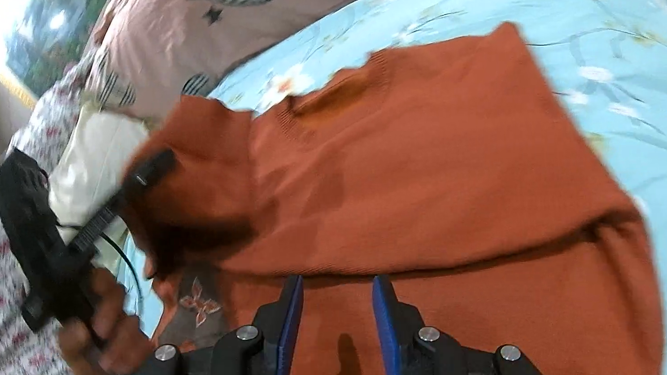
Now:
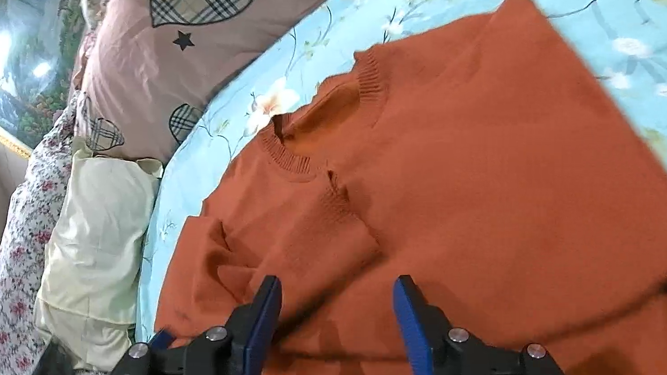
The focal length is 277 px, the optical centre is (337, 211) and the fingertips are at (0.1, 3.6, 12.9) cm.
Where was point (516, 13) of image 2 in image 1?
[503, 39]
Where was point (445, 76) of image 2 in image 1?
[438, 80]
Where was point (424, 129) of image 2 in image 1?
[413, 117]
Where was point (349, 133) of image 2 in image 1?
[352, 116]
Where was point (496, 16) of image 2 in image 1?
[487, 39]
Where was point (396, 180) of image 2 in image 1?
[384, 157]
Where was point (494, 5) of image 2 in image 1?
[489, 30]
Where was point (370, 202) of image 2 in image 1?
[360, 171]
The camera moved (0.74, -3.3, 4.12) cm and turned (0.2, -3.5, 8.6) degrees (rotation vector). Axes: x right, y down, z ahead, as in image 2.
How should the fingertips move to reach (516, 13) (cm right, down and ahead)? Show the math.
Match in image 1: (503, 39)
Lens distortion: too large to triangulate
Depth ≈ 12.1 cm
Right of the camera ≈ 12.3 cm
Down from the camera ≈ -13.5 cm
Offset = (right, down, depth) - fingertips = (12.3, -13.5, 12.1) - (0.1, 3.6, 12.9) = (12.2, -17.1, -0.8) cm
Would the fingertips close on that exact spot? no
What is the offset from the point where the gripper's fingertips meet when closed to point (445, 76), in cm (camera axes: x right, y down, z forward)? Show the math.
Match in image 1: (438, 80)
Lens distortion: too large to triangulate
Depth ≈ 16.7 cm
Right of the camera ≈ 7.6 cm
Down from the camera ≈ -9.5 cm
Offset = (right, down, depth) - fingertips = (7.6, -9.5, 16.7) - (0.1, 3.6, 12.9) = (7.5, -13.1, 3.8) cm
Would the fingertips close on that exact spot? no
